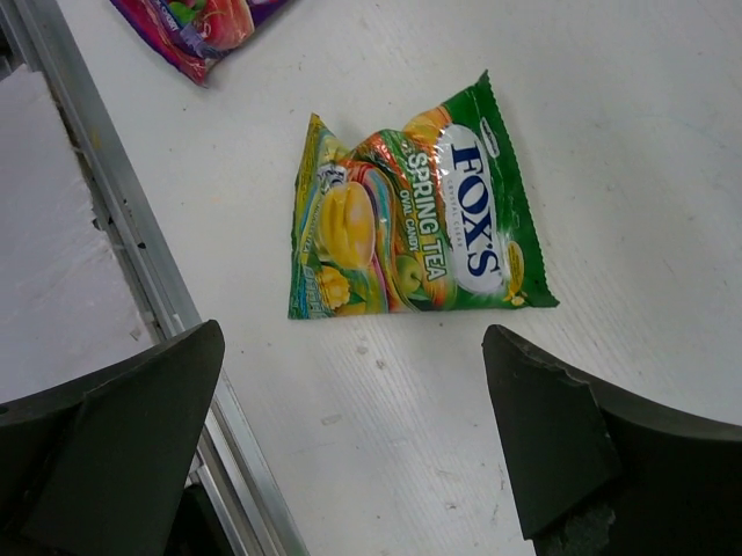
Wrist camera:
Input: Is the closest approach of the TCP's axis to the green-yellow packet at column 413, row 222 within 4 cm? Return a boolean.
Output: false
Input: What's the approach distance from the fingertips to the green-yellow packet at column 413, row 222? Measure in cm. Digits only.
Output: 10.8
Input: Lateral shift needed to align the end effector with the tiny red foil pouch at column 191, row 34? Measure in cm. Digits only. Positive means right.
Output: -12.1
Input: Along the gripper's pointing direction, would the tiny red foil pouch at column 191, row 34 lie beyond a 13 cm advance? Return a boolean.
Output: true
